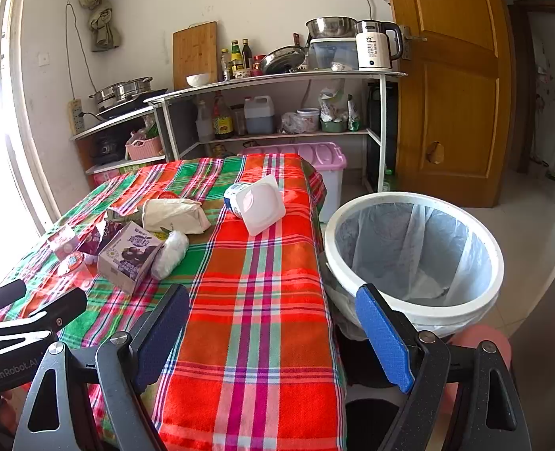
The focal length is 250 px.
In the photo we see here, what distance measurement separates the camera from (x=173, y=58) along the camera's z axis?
1161 mm

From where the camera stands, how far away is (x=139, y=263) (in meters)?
0.226

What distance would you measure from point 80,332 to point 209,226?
0.217 meters

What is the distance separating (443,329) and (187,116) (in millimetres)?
1424

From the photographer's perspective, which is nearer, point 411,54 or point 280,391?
point 280,391

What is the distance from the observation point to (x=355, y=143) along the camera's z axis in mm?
1359

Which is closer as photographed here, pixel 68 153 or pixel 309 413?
pixel 309 413

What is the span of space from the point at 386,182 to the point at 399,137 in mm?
248

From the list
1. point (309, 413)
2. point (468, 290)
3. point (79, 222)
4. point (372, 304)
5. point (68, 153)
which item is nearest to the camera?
point (372, 304)

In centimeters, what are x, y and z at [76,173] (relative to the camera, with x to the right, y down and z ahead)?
(-124.8, -32.2, 111.5)

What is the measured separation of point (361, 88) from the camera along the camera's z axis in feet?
3.905

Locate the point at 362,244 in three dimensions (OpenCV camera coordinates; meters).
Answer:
(0.133, 0.030, 0.366)

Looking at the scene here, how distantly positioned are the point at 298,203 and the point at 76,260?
1.054 feet

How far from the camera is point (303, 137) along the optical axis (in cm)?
133.6

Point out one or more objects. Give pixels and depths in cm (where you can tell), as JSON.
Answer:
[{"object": "wooden door", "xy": [454, 75], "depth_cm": 79.5}, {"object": "pink lidded box", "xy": [311, 159]}, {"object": "clear liner", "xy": [415, 254]}]

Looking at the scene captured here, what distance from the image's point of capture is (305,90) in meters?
1.267

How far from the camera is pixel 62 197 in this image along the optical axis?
103.3cm

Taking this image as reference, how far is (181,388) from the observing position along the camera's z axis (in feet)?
0.475
